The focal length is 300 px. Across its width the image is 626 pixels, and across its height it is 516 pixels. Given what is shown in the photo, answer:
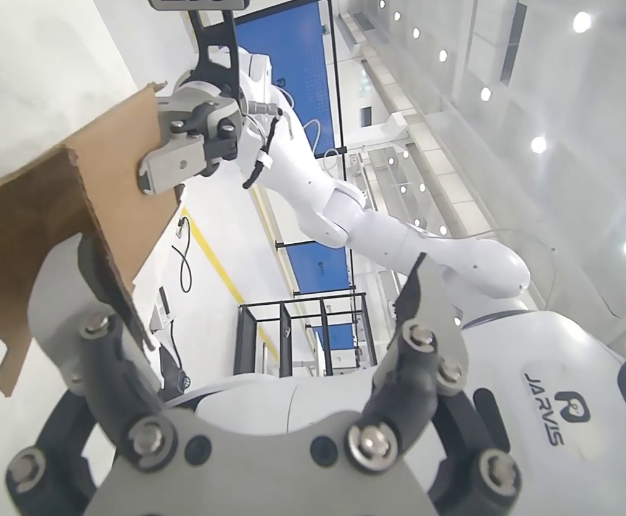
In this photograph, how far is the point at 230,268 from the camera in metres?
2.54

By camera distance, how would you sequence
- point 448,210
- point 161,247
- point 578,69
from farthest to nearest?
point 448,210 > point 578,69 > point 161,247

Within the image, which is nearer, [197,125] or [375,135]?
[197,125]

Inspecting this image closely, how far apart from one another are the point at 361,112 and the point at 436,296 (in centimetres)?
665.7

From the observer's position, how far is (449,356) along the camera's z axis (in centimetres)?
8.7

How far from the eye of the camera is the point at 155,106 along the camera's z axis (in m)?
0.15

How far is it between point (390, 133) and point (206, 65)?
20.690 ft

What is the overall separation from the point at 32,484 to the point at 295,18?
3.12 m

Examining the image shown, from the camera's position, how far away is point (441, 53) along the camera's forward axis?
4958 millimetres

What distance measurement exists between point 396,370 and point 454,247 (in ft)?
1.67

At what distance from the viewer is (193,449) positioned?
0.06m

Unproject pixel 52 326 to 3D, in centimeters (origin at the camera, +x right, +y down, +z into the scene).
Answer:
(-7.0, 1.9, 7.0)

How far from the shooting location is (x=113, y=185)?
118 mm

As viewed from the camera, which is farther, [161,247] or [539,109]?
[539,109]

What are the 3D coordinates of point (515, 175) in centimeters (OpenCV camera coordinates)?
(280.9, -115.8, 440.7)

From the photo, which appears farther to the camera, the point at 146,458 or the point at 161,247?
the point at 161,247

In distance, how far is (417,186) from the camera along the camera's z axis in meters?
6.01

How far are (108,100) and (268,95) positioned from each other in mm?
268

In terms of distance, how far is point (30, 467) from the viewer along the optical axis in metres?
0.05

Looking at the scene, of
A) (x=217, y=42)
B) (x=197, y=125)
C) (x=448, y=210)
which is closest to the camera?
(x=197, y=125)

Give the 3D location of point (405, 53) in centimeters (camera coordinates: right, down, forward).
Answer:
(183.2, -400.5, 579.6)

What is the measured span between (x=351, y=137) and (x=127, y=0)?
5051mm

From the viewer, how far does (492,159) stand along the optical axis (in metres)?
4.68
